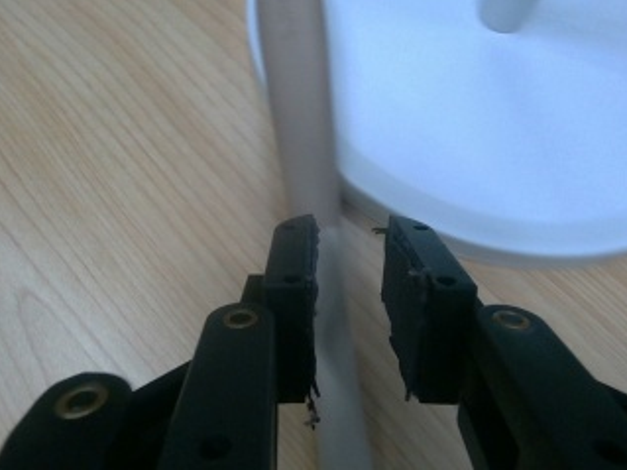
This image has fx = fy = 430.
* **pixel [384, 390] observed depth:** 13.1 cm
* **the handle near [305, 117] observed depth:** 14.7 cm
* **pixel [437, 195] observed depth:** 14.5 cm
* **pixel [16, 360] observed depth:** 12.7 cm
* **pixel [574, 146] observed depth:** 15.6 cm
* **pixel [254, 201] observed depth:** 15.1 cm
